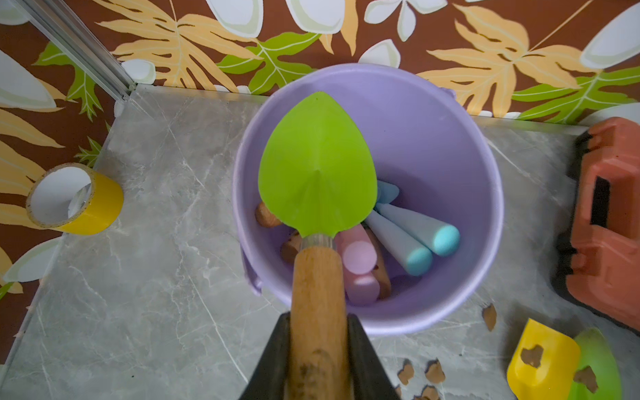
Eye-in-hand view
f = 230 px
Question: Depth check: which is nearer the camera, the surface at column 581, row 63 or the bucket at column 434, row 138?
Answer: The bucket at column 434, row 138.

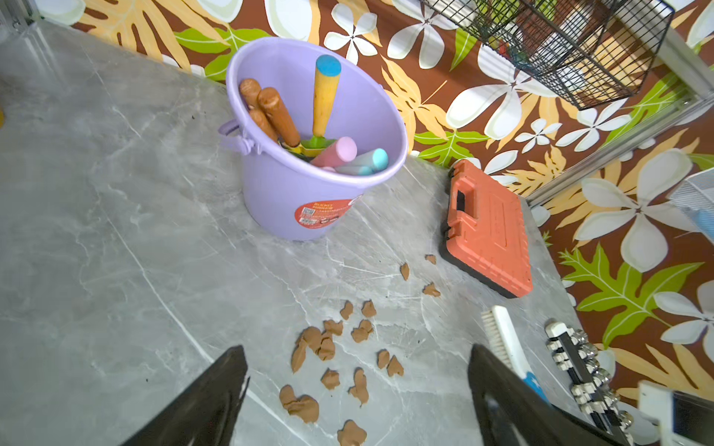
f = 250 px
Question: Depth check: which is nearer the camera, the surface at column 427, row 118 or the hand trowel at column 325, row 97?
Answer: The hand trowel at column 325, row 97.

